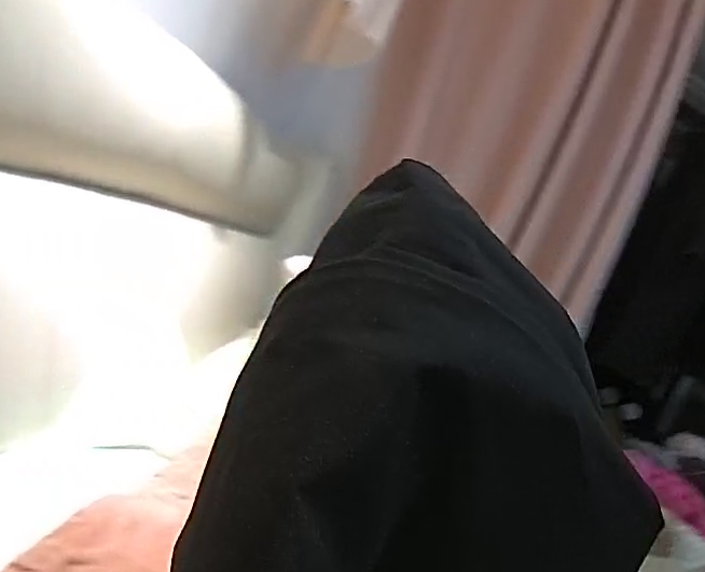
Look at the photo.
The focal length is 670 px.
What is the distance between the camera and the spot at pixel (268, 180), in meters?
1.57 metres.

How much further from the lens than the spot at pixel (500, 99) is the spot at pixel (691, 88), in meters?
0.59 metres.

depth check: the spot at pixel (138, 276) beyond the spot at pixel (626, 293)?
Nope.

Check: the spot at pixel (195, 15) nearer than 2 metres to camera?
Yep.

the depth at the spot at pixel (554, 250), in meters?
1.84 metres.

